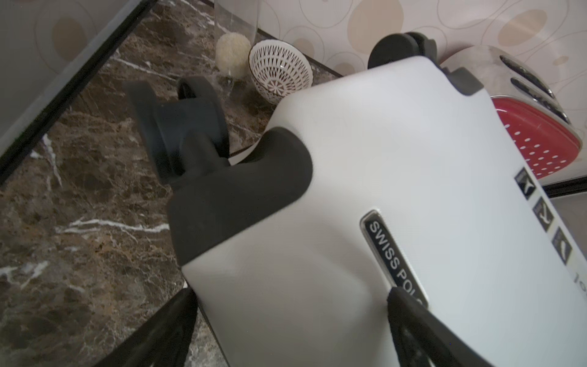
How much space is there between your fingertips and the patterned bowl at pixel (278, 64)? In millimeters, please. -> 388 millimeters
